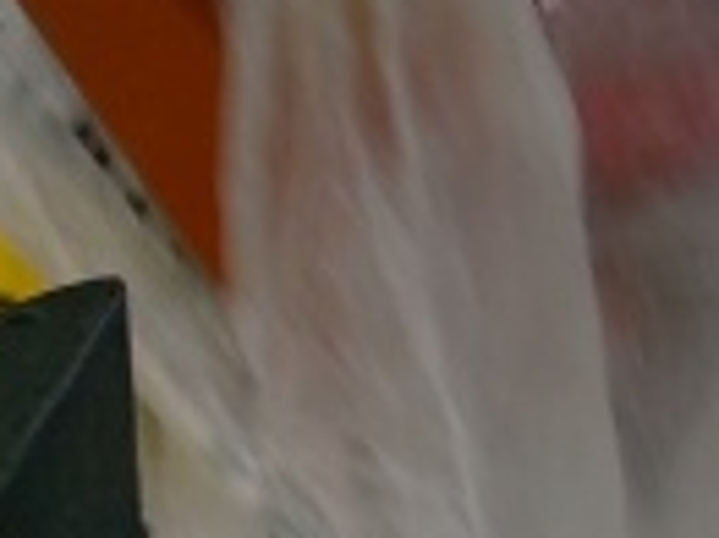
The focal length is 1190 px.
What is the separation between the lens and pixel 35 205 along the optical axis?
25.2cm

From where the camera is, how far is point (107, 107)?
0.238m

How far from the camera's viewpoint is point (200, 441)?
0.219 metres

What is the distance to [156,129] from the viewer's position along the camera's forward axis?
23.0 centimetres

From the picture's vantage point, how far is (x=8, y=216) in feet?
0.852

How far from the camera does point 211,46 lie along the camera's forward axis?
0.802ft

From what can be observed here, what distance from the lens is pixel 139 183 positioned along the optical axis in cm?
22.7
